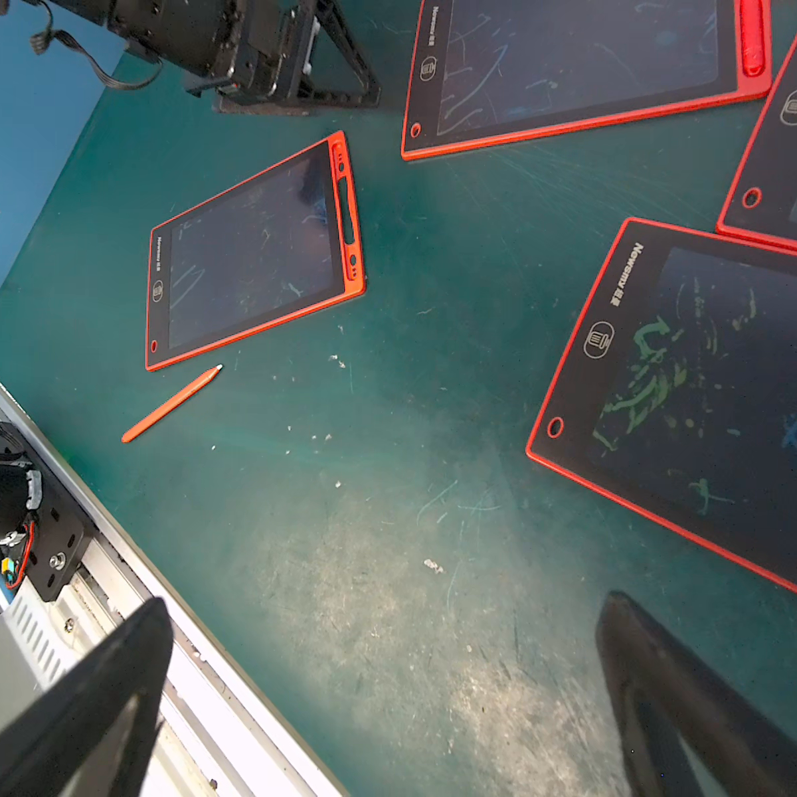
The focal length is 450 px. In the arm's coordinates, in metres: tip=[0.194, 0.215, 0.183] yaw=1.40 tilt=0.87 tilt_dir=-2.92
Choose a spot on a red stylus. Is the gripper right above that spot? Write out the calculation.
Red stylus: pixel (172, 404)
Going straight down, the gripper lands at: (515, 576)
Error right in the picture ≈ -0.275 m
Error up in the picture ≈ 0.118 m
Picture right, in the arm's axes = (cos(yaw), sin(yaw)) = (cos(1.40), sin(1.40)) = (0.170, 0.985)
Picture up, in the arm's axes = (-sin(yaw), cos(yaw)) = (-0.985, 0.170)
Move = error right × picture right + error up × picture up = -0.275 × (0.170, 0.985) + 0.118 × (-0.985, 0.170) = (-0.163, -0.251) m
Goal = tip + move = (0.194, 0.215) + (-0.163, -0.251) = (0.031, -0.036) m
Distance to move = √((-0.163)² + (-0.251)²) = 0.299 m
Lined up (within 0.02 m)? 0.299 ≥ 0.02, so no
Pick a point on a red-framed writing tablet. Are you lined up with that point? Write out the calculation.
Red-framed writing tablet: pixel (250, 263)
Going straight down, the gripper lands at: (515, 576)
Error right in the picture ≈ -0.203 m
Error up in the picture ≈ 0.228 m
Picture right, in the arm's axes = (cos(yaw), sin(yaw)) = (cos(1.40), sin(1.40)) = (0.170, 0.985)
Picture up, in the arm's axes = (-sin(yaw), cos(yaw)) = (-0.985, 0.170)
Move = error right × picture right + error up × picture up = -0.203 × (0.170, 0.985) + 0.228 × (-0.985, 0.170) = (-0.259, -0.161) m
Goal = tip + move = (0.194, 0.215) + (-0.259, -0.161) = (-0.065, 0.054) m
Distance to move = √((-0.259)² + (-0.161)²) = 0.305 m
Lined up (within 0.02 m)? 0.305 ≥ 0.02, so no
